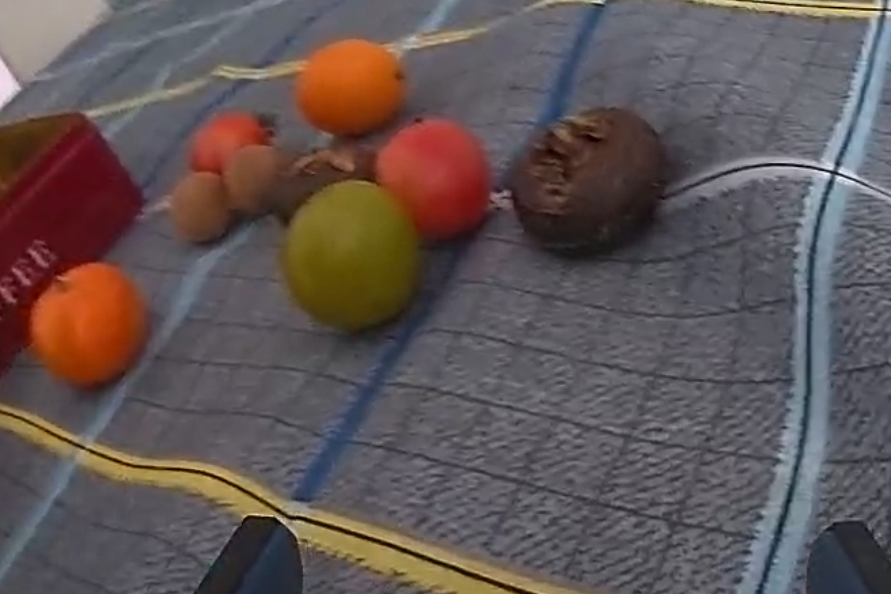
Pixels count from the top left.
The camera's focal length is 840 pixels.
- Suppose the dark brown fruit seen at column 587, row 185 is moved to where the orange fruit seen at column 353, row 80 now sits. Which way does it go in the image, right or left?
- left
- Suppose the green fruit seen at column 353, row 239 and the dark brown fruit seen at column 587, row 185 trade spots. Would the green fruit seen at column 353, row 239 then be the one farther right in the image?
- yes
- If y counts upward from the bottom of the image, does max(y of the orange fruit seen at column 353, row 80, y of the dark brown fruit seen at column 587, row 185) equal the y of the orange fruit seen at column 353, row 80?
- yes
